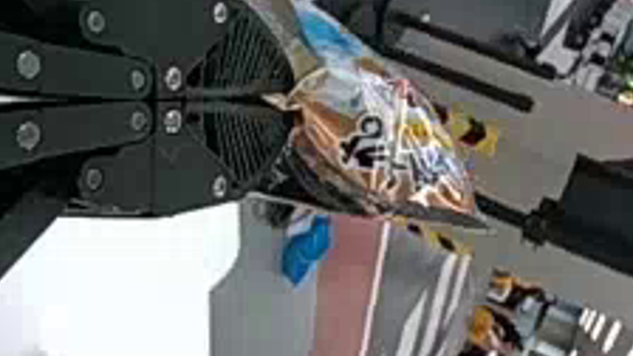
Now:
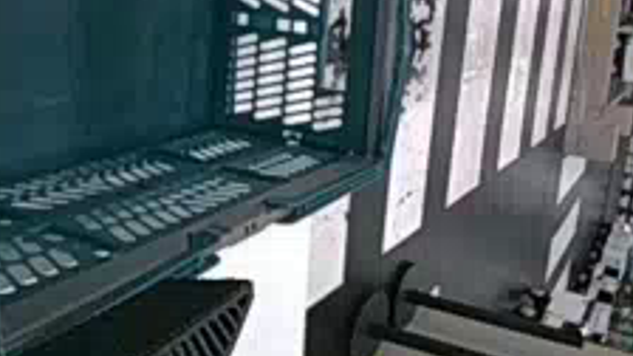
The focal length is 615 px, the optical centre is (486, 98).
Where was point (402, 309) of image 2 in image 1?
[390, 26]
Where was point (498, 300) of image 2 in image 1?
[490, 42]
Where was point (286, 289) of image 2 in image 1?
out of view
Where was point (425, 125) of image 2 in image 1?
out of view
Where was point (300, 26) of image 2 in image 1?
out of view
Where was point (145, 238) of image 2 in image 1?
out of view
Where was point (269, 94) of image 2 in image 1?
out of view
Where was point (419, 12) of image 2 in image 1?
out of view
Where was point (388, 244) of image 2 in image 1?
out of view
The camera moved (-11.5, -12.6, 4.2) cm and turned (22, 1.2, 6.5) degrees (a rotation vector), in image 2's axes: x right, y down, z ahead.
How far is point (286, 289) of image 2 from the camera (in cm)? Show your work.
Same point in image 1: out of view, so can't triangulate
Estimated depth ≈ 65.0 cm
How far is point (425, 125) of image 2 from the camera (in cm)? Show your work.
Same point in image 1: out of view, so can't triangulate
Estimated depth ≈ 291.2 cm
